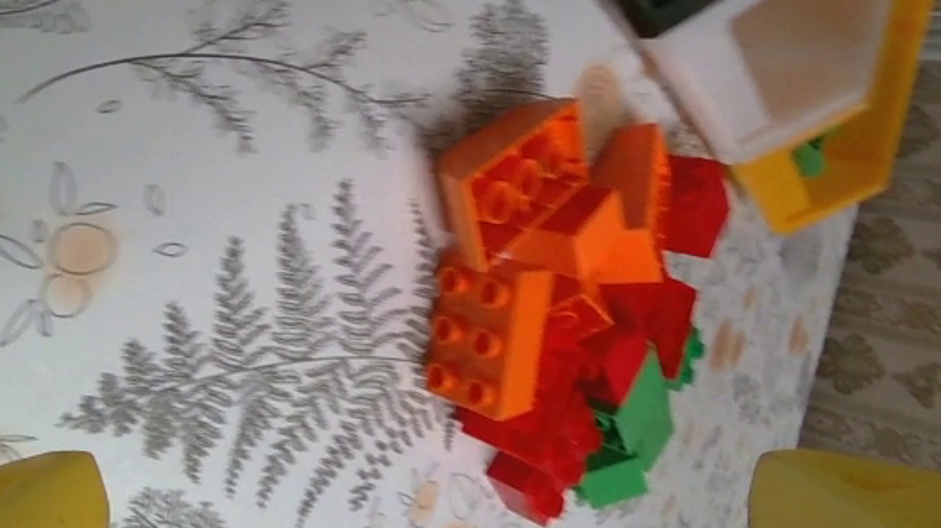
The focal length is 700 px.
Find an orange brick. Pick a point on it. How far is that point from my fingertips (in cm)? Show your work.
Where the fingertips would meet: at (448, 478), depth ≈ 9.4 cm
Orange brick: at (483, 360), depth ≈ 21.9 cm
Forward = object depth - fingertip depth = 21.9 - 9.4 = 12.5 cm
Right of the fingertips ≈ 1.3 cm
Down from the fingertips ≈ 0.9 cm
Straight-line distance = √(forward² + right² + down²) = √(12.5² + 1.3² + 0.9²) = 12.6 cm
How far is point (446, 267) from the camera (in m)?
0.225
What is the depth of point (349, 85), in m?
0.189
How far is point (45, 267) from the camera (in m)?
0.138
